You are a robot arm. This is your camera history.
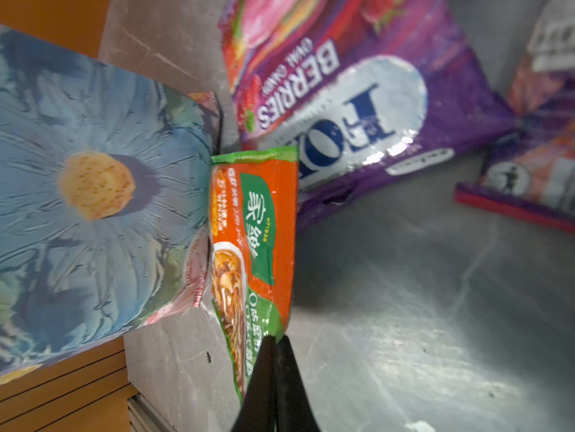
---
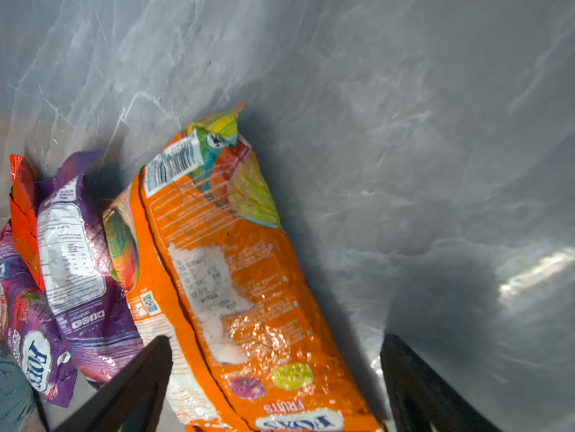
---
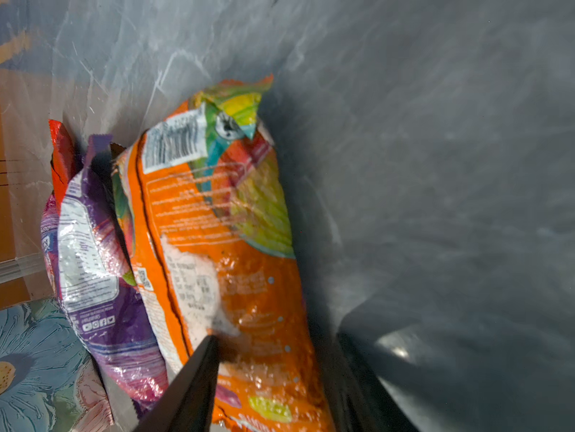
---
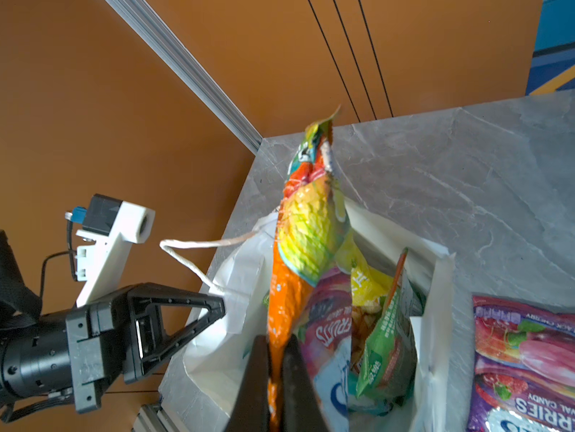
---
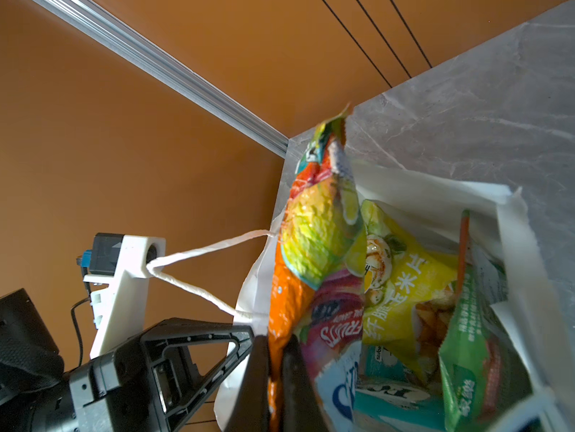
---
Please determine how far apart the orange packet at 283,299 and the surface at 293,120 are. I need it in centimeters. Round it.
Around 64 cm.

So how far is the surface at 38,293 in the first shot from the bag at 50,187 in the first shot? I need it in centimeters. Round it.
Around 5 cm.

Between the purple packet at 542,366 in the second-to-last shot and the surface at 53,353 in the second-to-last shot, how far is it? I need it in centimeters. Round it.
Around 45 cm.

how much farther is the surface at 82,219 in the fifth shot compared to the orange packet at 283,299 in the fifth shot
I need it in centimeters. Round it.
Around 36 cm.

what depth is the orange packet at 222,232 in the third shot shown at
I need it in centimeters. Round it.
Around 8 cm.

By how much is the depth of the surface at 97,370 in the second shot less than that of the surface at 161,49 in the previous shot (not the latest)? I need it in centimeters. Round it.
38 cm.

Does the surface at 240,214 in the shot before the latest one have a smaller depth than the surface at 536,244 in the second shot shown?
No.

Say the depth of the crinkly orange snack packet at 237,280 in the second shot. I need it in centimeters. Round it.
Around 10 cm.

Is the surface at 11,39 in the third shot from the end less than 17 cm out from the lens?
No.

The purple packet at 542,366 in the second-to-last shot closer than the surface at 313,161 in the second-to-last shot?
No.

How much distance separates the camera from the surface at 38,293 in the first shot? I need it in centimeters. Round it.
Around 12 cm.

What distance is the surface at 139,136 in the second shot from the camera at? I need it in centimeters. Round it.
Around 16 cm.

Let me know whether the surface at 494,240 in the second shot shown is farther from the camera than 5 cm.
Yes.

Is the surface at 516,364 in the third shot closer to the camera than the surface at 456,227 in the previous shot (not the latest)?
Yes.

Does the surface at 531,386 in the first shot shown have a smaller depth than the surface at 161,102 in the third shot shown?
Yes.

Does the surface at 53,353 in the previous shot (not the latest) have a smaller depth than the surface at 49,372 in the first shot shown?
Yes.

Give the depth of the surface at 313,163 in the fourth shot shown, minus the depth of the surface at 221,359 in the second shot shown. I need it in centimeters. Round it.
-2 cm.

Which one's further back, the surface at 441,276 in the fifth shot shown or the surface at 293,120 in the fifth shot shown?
The surface at 293,120 in the fifth shot shown.

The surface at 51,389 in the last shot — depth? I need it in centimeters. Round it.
Around 18 cm.

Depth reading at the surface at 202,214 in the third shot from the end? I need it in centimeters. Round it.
Around 8 cm.

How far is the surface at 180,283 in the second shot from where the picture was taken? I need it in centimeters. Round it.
Around 11 cm.

